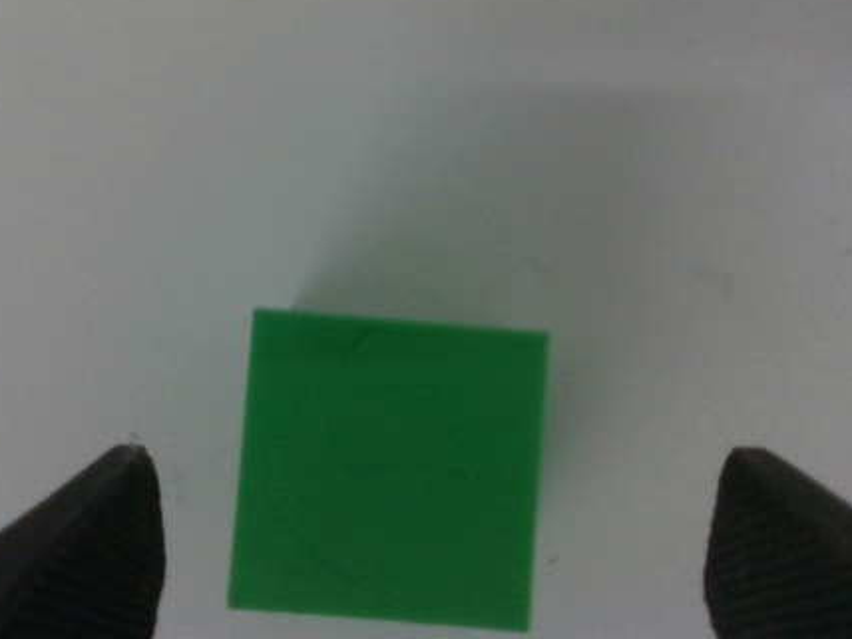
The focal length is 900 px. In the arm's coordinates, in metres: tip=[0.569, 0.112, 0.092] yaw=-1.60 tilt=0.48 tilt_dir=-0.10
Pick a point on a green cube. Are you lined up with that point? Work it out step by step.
Green cube: pixel (395, 403)
Going straight down, the gripper lands at: (412, 505)
Offset right in the picture ≈ -0.003 m
Offset up in the picture ≈ 0.016 m
Picture right, in the arm's axes = (cos(yaw), sin(yaw)) = (cos(-1.60), sin(-1.60)) = (-0.029, -1.000)
Picture up, in the arm's axes = (-sin(yaw), cos(yaw)) = (1.000, -0.029)
Move = offset right · picture right + offset up · picture up = -0.003 · (-0.029, -1.000) + 0.016 · (1.000, -0.029) = (0.016, 0.003) m
Goal = tip + move = (0.569, 0.112) + (0.016, 0.003) = (0.585, 0.115) m
Length of the move = √(0.016² + 0.003²) = 0.016 m
Lined up (within 0.02 m)? 0.016 < 0.02, so yes
